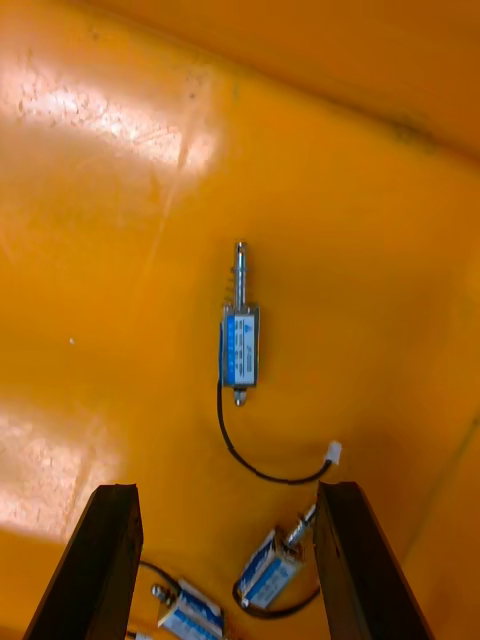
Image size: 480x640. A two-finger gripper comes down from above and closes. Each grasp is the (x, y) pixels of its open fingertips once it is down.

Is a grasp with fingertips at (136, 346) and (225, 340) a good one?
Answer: No

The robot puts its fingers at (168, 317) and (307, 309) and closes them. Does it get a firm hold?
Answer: Yes

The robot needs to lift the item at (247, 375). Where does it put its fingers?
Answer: [[193, 312], [283, 313]]

